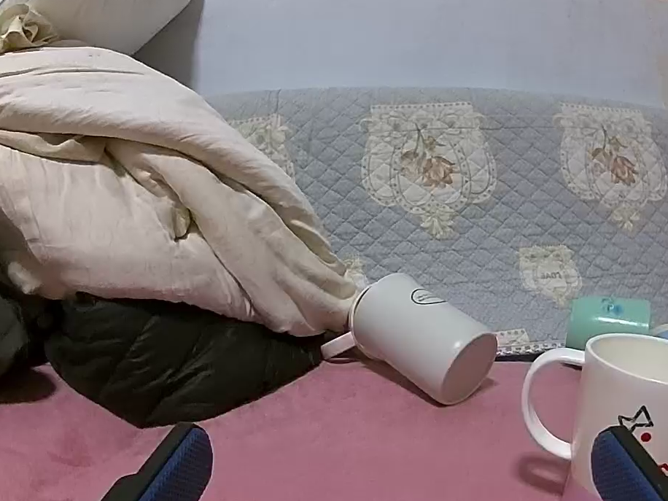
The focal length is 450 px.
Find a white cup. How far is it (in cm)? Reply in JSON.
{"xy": [399, 324], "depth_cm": 38.2}
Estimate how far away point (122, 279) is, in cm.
29.1
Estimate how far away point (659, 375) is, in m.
0.218
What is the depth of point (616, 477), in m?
0.091
